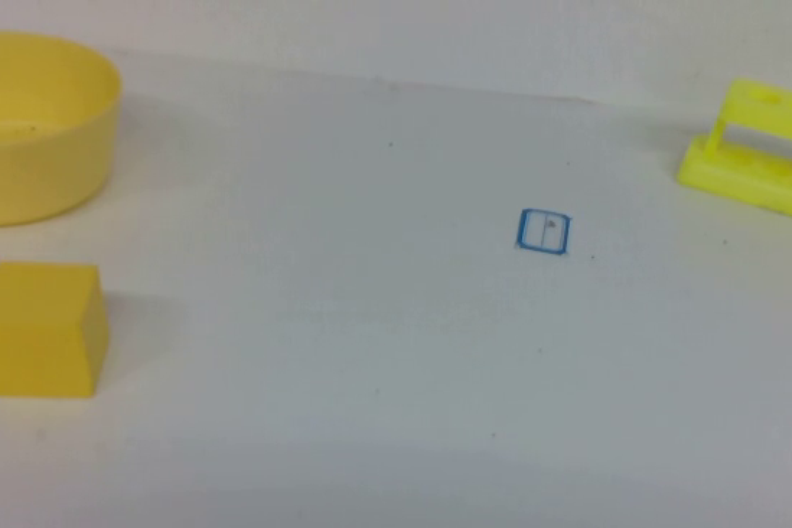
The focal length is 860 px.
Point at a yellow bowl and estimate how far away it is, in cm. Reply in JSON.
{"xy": [29, 101], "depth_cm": 46.4}
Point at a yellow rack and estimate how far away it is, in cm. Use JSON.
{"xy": [722, 166], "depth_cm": 48.6}
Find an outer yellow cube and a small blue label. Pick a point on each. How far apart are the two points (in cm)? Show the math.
Outer yellow cube: pixel (42, 316), depth ≈ 30.7 cm
Small blue label: pixel (541, 230), depth ≈ 45.1 cm
Gap in the image plane ≈ 20.7 cm
Depth gap = 45.1 - 30.7 = 14.4 cm
Straight-line distance = √(gap in the image plane² + depth gap²) = √(20.7² + 14.4²) = 25.2 cm
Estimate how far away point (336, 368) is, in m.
0.359
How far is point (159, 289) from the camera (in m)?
0.384
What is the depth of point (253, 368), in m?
0.354
